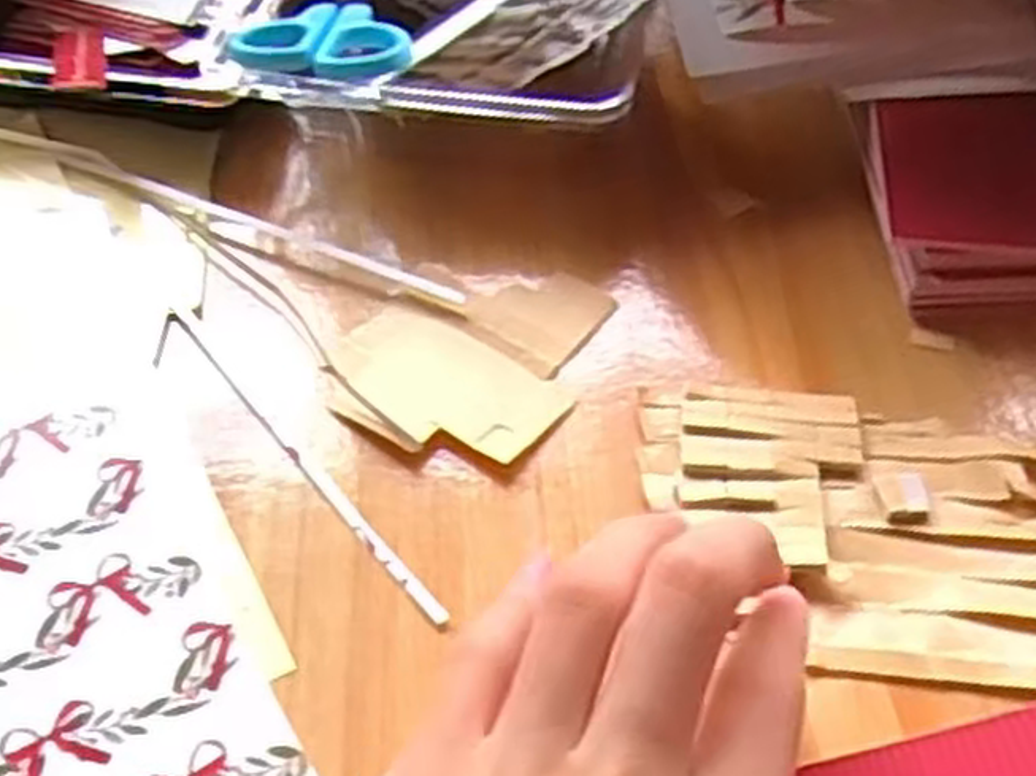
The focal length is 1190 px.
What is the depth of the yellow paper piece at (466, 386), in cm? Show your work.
Edge pixels: (339, 338), (538, 443)
True size: about 5.6 cm
Size in the image = sqrt((538 - 339)^2 + (443 - 338)^2) = 225 px
Distance = focal length * true size / size in the image = 1190 * 5.6 / 225 = 29.6 cm
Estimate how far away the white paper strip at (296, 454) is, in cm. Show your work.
Edge pixels: (167, 312), (438, 628)
True size: about 9.9 cm
Size in the image = sqrt((438 - 167)^2 + (628 - 312)^2) = 416 px
Distance = focal length * true size / size in the image = 1190 * 9.9 / 416 = 28.3 cm
